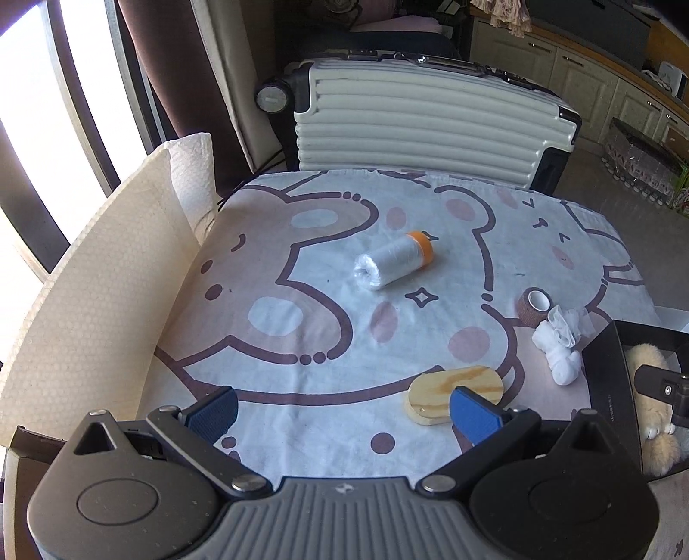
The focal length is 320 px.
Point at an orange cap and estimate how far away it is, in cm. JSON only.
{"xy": [423, 247], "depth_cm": 35.0}
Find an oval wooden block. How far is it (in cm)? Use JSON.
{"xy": [435, 392], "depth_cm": 26.8}
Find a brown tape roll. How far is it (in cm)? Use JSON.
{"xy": [533, 304], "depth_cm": 32.8}
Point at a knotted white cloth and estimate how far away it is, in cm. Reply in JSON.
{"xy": [560, 345], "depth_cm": 28.0}
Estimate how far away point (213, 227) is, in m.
0.45
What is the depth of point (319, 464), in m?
0.26
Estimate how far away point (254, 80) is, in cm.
37.4
